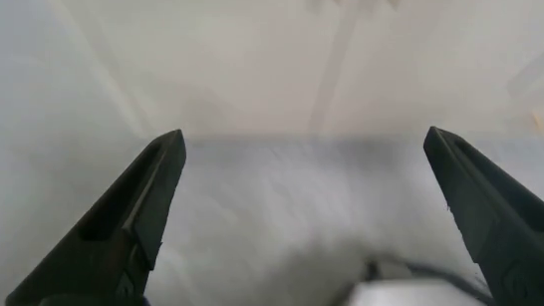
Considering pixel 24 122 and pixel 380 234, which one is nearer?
pixel 24 122

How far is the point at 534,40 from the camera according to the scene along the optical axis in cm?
54.5

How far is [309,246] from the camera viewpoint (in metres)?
0.845

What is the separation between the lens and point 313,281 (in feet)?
2.658

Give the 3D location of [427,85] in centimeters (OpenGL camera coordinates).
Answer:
(31.5, 13.7, -64.7)

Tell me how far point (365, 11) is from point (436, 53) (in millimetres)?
179

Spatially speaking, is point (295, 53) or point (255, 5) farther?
point (295, 53)

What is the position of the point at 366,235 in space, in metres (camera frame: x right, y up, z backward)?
(0.253, -0.224, -0.868)

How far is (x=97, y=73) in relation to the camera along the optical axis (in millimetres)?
587

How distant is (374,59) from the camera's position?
0.574 metres

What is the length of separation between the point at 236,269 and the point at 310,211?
0.244 m

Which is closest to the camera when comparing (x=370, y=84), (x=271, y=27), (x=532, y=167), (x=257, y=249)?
(x=271, y=27)

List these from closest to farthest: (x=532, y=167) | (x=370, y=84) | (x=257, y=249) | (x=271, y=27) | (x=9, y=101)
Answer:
(x=9, y=101)
(x=271, y=27)
(x=370, y=84)
(x=257, y=249)
(x=532, y=167)

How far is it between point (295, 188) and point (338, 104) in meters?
0.304

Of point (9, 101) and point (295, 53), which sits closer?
point (9, 101)

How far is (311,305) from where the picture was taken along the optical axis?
0.786 m

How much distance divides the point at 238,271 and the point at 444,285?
0.464 meters

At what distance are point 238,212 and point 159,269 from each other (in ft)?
0.767

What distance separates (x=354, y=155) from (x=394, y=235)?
0.251 meters

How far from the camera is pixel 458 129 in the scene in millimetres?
809

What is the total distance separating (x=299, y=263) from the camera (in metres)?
0.825

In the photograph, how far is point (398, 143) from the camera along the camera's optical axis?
0.864 metres

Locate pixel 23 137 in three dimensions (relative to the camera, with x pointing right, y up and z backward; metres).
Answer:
(-0.325, 0.021, -0.431)
